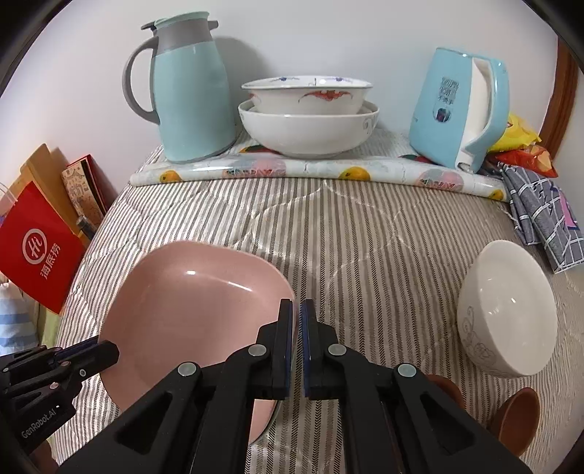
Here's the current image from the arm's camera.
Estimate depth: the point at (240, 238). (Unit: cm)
22.0
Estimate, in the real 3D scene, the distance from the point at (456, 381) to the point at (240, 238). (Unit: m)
0.243
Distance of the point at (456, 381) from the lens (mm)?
128
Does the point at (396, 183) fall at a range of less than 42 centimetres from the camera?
Yes.
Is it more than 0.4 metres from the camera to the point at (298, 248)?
No.
